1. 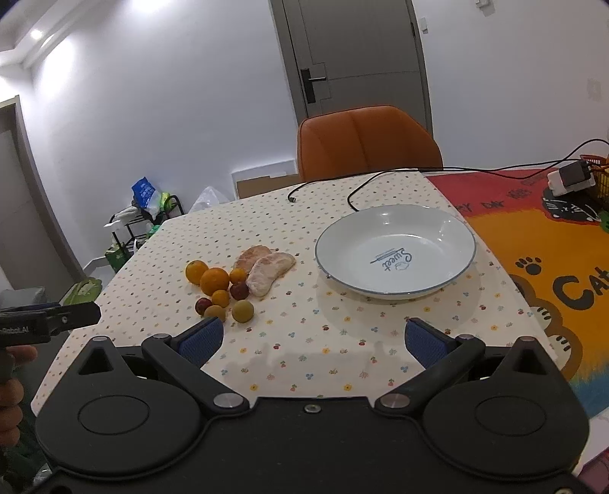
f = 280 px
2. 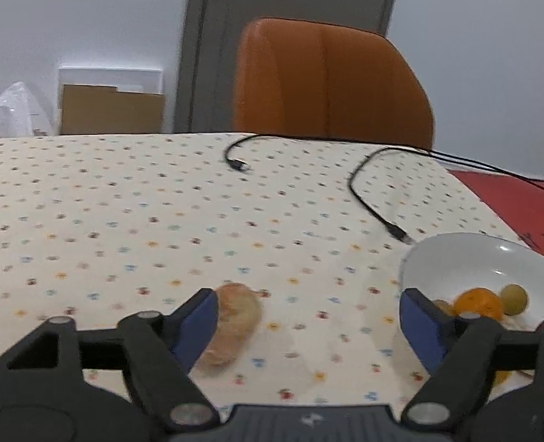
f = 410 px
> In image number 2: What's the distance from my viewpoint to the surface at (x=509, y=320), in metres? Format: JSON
{"answer_m": 0.289}
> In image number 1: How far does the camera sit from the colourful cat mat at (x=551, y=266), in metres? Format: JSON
{"answer_m": 0.293}
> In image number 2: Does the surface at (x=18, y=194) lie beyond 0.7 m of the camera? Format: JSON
{"answer": false}
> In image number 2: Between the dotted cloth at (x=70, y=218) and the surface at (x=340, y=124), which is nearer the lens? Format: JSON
{"answer": "dotted cloth at (x=70, y=218)"}
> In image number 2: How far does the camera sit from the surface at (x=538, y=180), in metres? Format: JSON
{"answer_m": 0.599}
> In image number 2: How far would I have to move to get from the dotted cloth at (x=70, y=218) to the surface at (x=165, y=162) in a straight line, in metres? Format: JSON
{"answer_m": 0.148}
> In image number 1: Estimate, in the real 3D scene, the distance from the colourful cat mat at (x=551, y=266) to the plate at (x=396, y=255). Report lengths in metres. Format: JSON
{"answer_m": 0.236}
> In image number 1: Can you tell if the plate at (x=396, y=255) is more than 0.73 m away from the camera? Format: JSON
{"answer": false}
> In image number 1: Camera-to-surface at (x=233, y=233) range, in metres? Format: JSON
{"answer_m": 0.558}
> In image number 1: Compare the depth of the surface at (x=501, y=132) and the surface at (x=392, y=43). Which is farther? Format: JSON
{"answer": "surface at (x=392, y=43)"}
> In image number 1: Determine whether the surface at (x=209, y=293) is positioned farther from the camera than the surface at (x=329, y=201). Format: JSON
{"answer": false}
